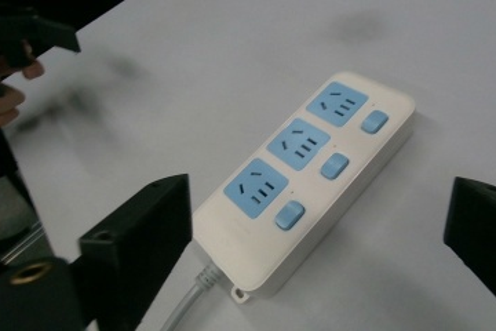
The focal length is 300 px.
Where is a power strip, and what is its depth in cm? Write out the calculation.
Pixel: (306, 171)
Edge pixels: (235, 170), (319, 242)
Size in pixels = √((319 - 235)² + (242 - 170)²) = 111 px
True size ≈ 7.4 cm
Distance = focal length × true size / size in pixels = 300 × 7.4 / 111 = 20.0 cm
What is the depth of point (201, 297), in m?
0.20
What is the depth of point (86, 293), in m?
0.06
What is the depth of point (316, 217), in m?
0.18
